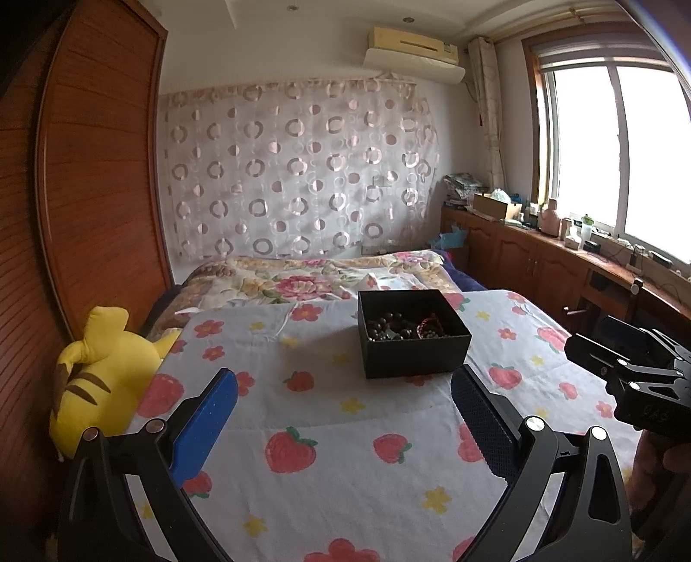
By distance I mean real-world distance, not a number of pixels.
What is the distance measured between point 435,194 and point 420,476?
2.353 meters

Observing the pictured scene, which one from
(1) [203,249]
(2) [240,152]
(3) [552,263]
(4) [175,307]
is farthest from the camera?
(1) [203,249]

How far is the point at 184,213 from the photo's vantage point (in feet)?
5.950

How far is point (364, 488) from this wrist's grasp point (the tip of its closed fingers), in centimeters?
14.1

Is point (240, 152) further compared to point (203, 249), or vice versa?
point (203, 249)

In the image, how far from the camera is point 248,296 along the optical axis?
3.555ft

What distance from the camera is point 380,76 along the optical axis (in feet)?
5.358

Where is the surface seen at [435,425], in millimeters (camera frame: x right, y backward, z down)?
(94, -240, 136)

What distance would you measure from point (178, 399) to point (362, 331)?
0.252m

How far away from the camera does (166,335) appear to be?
2.071 feet

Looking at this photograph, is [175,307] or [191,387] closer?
[191,387]

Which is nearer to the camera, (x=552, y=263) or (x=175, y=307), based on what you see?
(x=175, y=307)

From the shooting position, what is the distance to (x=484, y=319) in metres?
0.424

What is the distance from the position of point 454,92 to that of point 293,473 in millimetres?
2746

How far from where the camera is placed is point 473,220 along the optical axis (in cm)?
183.0

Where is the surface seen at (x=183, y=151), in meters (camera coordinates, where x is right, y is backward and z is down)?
(-1.283, -1.594, -1.134)

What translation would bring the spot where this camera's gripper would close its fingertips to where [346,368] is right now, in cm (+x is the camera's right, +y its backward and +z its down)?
(0.2, -19.6, 5.9)

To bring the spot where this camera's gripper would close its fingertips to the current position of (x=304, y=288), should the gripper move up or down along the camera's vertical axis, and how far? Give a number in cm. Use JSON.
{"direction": "up", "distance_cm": 6.0}

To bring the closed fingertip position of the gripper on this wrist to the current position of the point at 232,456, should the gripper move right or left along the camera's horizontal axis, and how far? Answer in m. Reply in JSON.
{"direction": "left", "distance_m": 0.108}

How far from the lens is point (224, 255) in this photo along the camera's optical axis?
2.039m

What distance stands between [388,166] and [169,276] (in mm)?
1787

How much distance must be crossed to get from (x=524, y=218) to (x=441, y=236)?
67.6cm

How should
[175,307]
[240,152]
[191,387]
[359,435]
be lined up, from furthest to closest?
[240,152], [175,307], [191,387], [359,435]

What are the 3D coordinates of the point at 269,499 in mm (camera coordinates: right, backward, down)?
(-64, -167, 172)

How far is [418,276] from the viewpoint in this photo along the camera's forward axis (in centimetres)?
129.0

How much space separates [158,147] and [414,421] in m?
2.424

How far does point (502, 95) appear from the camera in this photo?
58.83 inches
